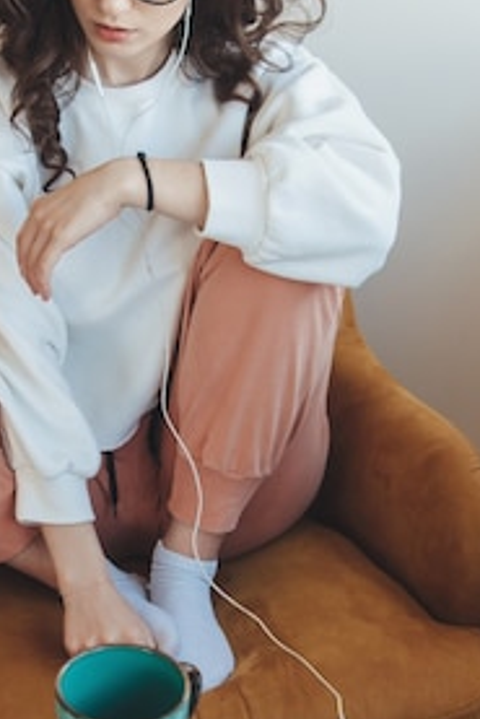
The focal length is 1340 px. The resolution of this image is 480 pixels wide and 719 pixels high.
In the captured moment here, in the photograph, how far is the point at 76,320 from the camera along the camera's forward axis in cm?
139

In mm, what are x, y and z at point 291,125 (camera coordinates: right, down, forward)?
(49, -223, 1322)

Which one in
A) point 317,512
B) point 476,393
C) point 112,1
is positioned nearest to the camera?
point 112,1

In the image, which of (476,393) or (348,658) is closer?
(348,658)

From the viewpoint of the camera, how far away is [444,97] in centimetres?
172

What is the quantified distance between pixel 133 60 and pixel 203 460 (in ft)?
1.33

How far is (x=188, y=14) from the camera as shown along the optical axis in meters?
1.39

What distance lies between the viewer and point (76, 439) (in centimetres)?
130

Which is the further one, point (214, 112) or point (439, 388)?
point (439, 388)

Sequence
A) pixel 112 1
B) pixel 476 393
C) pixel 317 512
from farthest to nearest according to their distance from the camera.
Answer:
pixel 476 393 → pixel 317 512 → pixel 112 1

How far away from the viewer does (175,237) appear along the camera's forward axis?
4.52 feet

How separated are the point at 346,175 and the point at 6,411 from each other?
0.39m

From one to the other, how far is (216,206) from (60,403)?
245mm

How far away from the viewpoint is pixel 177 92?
140 centimetres

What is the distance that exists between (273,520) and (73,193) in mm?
427

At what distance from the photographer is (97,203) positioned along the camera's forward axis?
1.22 metres

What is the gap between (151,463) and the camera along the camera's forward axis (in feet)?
4.73

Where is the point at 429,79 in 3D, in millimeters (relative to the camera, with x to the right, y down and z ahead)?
(234, -345, 1714)

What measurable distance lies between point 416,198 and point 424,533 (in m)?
0.56

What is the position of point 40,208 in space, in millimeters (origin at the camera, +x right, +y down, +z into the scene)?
(-181, -135, 1224)

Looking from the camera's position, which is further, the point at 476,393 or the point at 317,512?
the point at 476,393

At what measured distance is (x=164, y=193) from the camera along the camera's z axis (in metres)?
1.25

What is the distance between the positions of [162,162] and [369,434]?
404 mm
